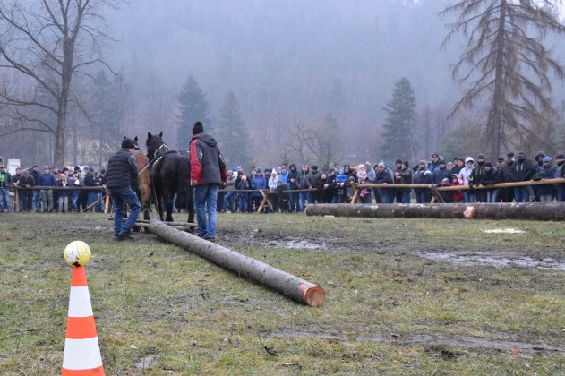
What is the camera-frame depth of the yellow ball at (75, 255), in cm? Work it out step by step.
Edges: (63, 253), (91, 253)
Real size across the line of sight ≈ 16.6 cm
Apparent size = 91 - 63 = 28 px
Focal length ≈ 650 px
Distance from the camera = focal length × real size / apparent size = 650 × 16.6 / 28 = 385.4 cm
